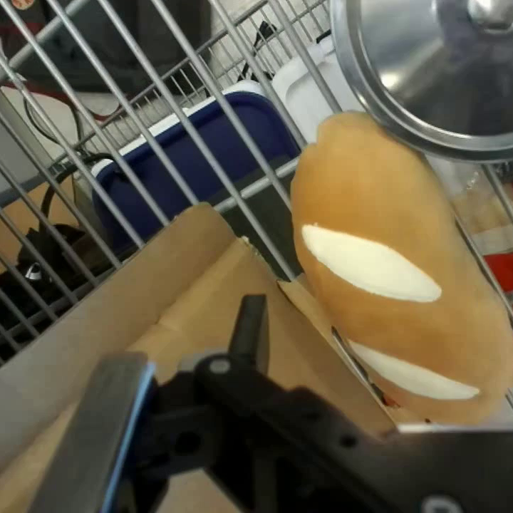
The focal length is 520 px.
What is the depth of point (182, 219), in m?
0.218
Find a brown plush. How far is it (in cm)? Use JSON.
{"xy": [367, 191], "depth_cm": 17.4}
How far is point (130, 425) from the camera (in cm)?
9.4
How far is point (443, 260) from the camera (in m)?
0.175
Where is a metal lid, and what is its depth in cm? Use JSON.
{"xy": [484, 77], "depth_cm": 16.2}
